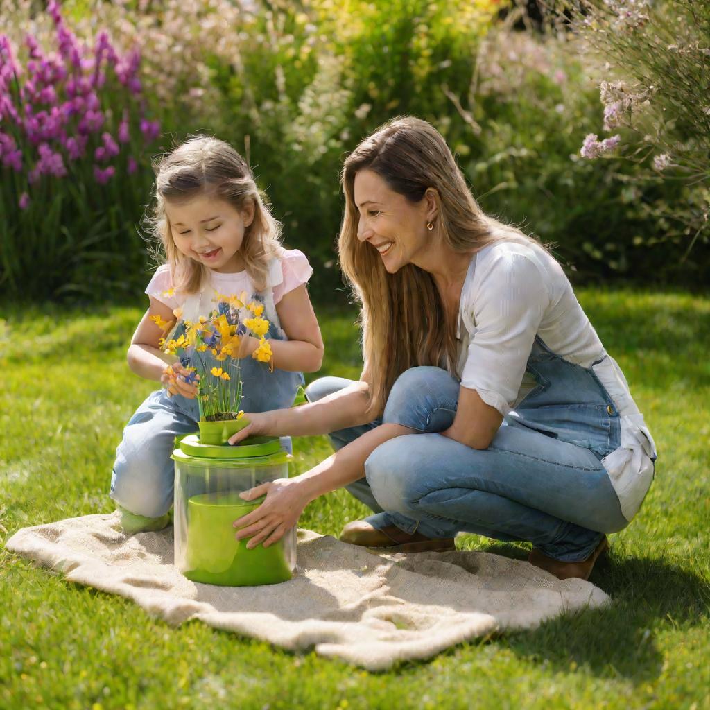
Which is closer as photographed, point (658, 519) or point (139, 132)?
point (658, 519)

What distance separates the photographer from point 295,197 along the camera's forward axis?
22.1 ft

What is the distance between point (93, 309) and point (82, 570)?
3973 millimetres

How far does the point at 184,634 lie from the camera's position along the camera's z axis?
7.64 ft

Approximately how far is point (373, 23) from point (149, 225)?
2.16 meters

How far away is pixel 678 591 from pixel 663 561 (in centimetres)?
23

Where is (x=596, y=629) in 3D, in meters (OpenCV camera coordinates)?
(0.58, 0.66, 2.38)

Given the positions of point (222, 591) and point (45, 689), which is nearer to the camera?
point (45, 689)

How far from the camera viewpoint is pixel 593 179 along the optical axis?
23.3 ft

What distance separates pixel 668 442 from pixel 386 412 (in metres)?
1.73

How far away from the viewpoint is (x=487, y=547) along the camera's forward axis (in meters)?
3.16

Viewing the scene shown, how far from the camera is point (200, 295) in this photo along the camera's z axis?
3219mm

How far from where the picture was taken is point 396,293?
2979 mm

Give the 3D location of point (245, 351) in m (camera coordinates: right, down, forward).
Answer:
(-0.32, -0.01, 2.93)

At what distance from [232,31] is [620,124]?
190 inches

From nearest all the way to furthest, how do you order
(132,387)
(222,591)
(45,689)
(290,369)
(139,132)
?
(45,689) < (222,591) < (290,369) < (132,387) < (139,132)

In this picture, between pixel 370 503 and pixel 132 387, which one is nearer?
pixel 370 503

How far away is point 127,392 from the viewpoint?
4.73 m

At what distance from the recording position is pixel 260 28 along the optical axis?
297 inches

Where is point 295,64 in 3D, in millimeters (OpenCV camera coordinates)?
(-437, -2138, 7320)

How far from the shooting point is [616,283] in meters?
7.50

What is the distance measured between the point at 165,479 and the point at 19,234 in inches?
158

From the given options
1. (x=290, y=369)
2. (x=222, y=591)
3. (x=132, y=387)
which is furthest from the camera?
(x=132, y=387)
